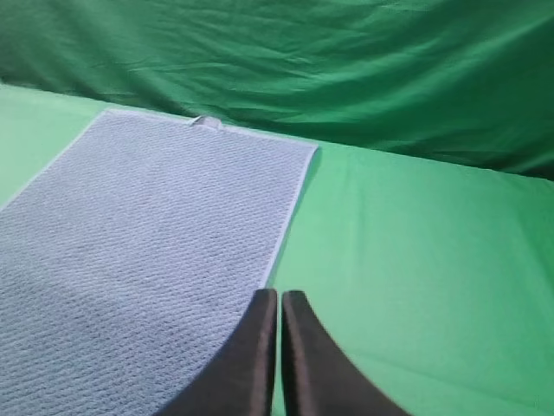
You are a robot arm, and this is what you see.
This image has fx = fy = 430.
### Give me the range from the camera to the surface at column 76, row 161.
Looking through the camera, the surface at column 76, row 161 is about 68.7 cm away.

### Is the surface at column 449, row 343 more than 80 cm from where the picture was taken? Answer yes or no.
No.

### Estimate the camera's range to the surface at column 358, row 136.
The surface at column 358, row 136 is at a depth of 73.0 cm.

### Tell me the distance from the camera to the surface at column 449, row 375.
The camera depth at the surface at column 449, row 375 is 42.4 cm.

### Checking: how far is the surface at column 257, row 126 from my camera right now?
The z-distance from the camera to the surface at column 257, row 126 is 79.0 cm.

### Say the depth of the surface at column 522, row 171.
Seen from the camera, the surface at column 522, row 171 lies at a depth of 67.4 cm.

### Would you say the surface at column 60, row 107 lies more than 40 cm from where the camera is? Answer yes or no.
Yes.

